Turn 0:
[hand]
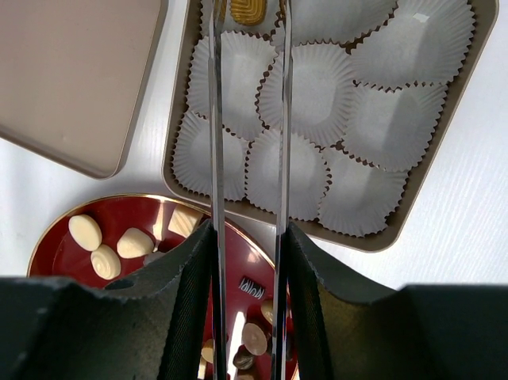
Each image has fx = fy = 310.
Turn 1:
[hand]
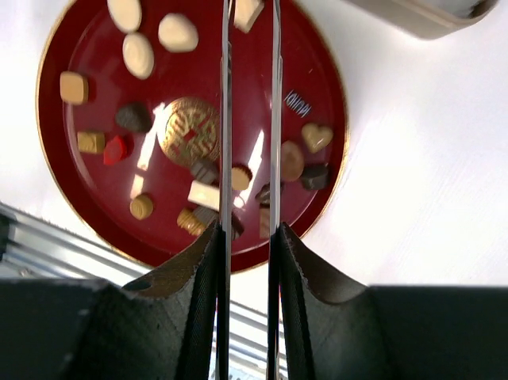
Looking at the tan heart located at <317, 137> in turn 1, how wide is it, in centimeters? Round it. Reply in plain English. A gripper closing on the tan heart located at <317, 137> in turn 1 needs an opening of about 3 centimeters.
